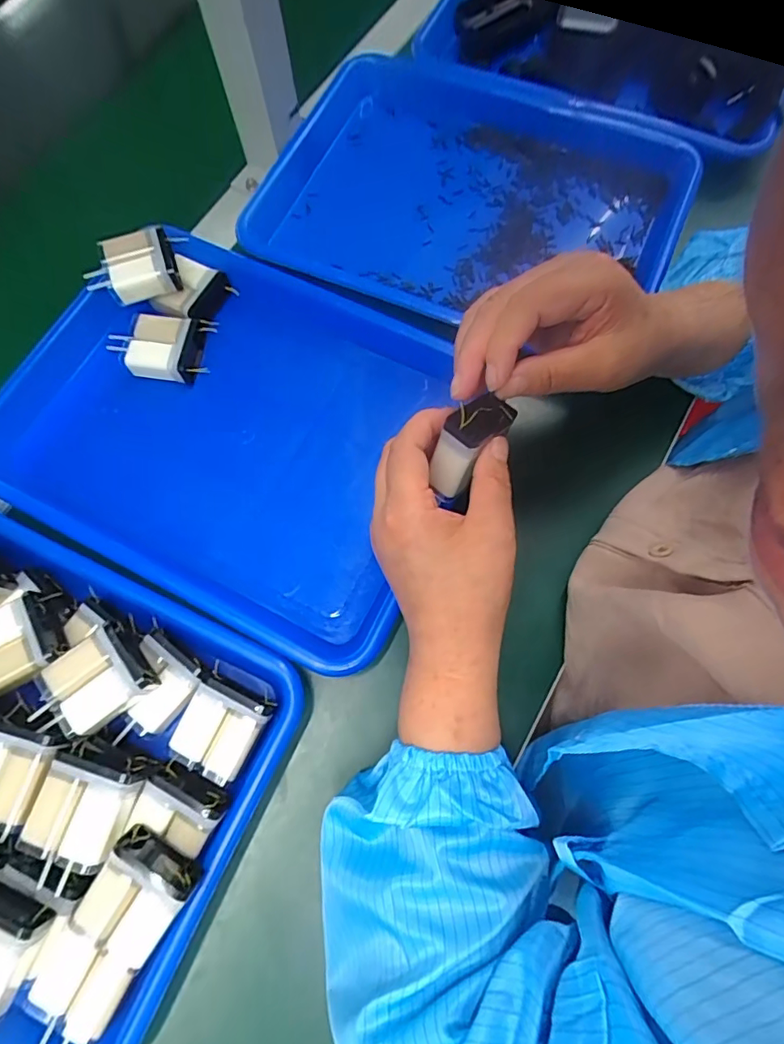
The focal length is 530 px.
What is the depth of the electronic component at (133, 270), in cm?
39.4
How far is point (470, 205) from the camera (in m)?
0.431
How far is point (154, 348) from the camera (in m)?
0.393
